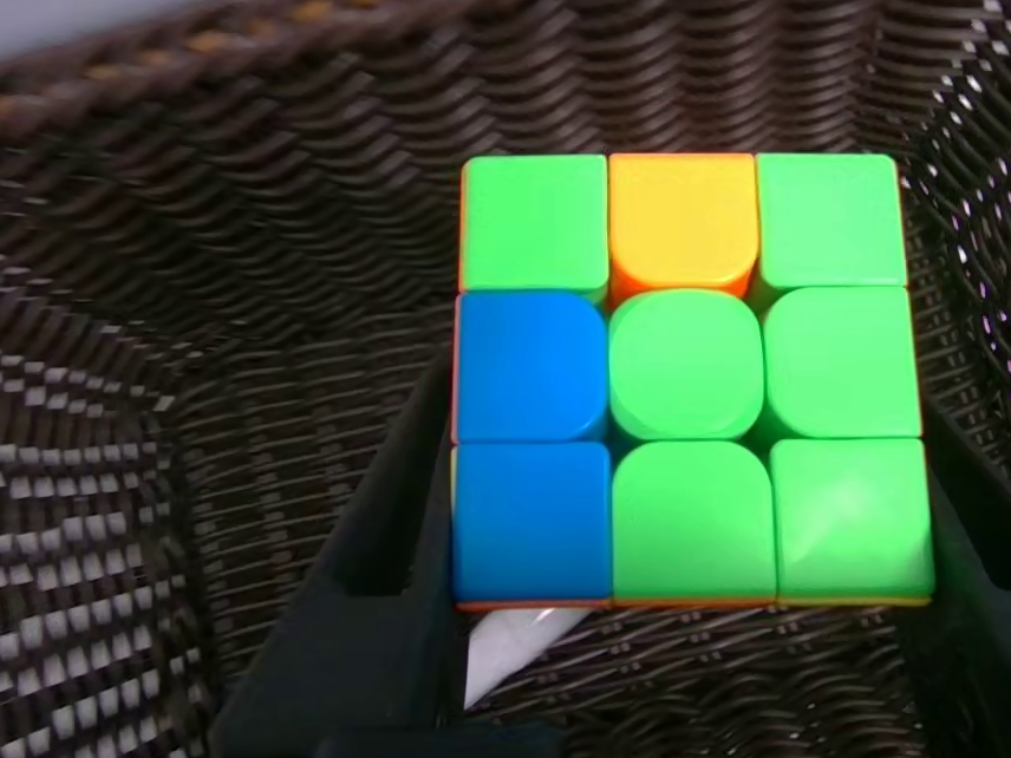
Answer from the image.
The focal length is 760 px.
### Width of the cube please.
2.0 centimetres

